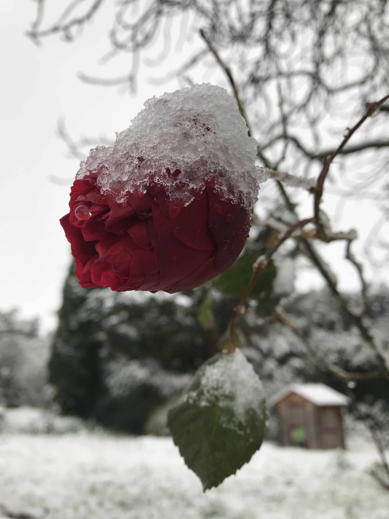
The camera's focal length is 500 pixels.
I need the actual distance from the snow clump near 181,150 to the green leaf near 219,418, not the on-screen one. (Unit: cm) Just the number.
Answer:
10.3
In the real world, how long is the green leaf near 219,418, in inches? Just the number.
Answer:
2.2
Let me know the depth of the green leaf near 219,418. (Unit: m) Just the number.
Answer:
0.189
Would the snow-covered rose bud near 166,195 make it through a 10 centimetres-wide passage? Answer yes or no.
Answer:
Yes.
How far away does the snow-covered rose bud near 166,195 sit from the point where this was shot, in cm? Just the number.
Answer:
14.1
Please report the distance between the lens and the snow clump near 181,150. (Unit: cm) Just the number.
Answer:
14.2
